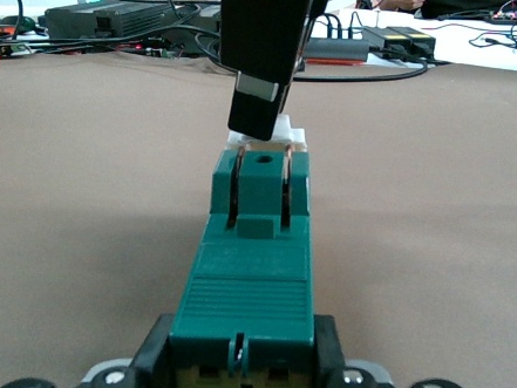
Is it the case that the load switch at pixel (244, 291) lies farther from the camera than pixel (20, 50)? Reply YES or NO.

NO

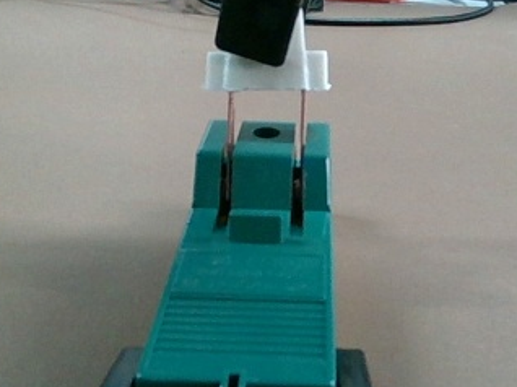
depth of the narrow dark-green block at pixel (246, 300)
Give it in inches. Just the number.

6.2

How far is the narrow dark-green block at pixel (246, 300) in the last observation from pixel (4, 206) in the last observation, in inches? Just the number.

5.7

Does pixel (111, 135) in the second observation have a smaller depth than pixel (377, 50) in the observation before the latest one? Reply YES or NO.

YES

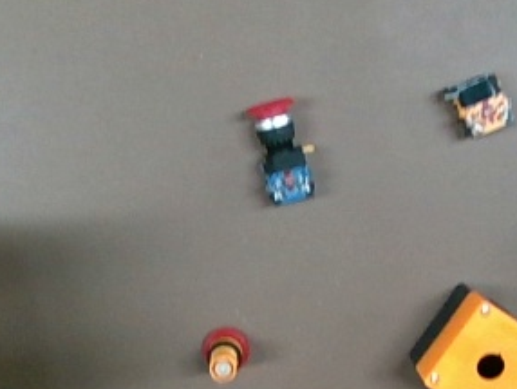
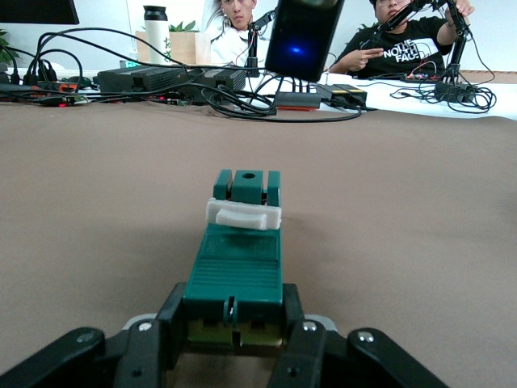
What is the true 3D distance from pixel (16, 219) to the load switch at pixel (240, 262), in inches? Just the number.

7.9

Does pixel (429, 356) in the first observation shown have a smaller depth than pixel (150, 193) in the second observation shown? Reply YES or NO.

YES

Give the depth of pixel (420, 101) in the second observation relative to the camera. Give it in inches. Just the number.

14.3

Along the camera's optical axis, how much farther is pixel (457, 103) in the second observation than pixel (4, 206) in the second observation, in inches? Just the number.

4.0

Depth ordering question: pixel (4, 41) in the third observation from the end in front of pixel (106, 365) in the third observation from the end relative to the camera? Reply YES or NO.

NO

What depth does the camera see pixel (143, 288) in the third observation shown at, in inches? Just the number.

22.6

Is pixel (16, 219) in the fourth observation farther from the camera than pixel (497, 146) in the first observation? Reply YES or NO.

NO

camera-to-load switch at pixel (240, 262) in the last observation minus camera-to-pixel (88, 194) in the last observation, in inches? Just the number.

-5.0

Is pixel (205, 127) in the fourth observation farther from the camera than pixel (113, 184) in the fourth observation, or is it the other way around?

pixel (205, 127) in the fourth observation

